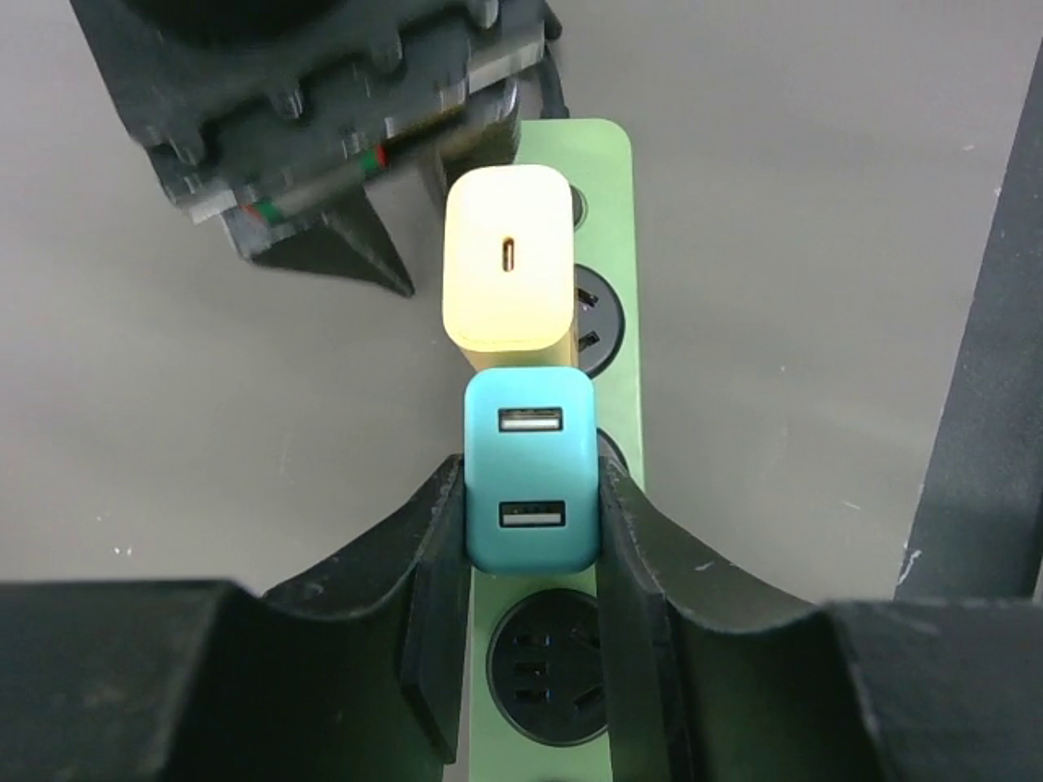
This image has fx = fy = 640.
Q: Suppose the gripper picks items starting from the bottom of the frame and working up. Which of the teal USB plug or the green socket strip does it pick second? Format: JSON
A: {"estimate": "the green socket strip"}
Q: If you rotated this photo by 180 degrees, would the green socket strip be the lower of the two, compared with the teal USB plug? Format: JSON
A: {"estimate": "yes"}
